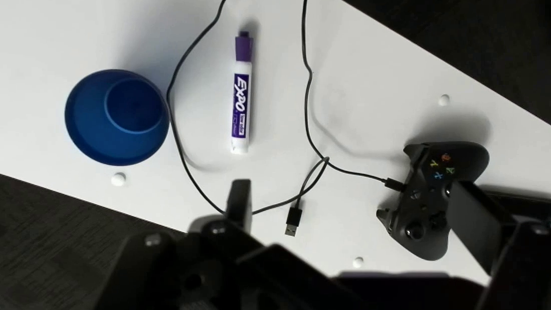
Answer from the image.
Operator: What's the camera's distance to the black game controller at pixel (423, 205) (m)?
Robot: 0.420 m
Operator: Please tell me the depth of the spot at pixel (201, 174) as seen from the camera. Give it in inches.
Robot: 15.6 in
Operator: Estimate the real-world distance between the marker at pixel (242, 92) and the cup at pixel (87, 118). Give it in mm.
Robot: 143 mm
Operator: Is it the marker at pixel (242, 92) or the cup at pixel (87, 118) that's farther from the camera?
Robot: The marker
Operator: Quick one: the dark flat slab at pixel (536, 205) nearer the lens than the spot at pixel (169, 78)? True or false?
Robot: False
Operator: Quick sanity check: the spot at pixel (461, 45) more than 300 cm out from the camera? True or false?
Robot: False
